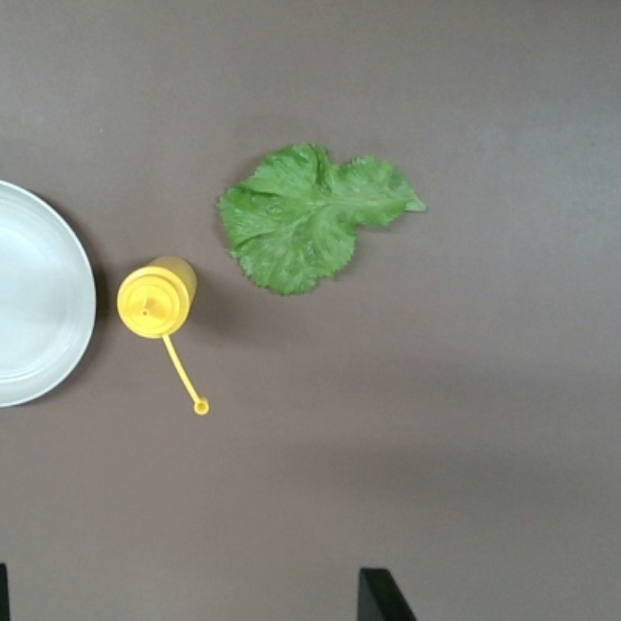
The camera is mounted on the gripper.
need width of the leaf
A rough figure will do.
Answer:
Somewhere near 144 mm.
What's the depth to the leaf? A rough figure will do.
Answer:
The camera is 507 mm from the leaf.
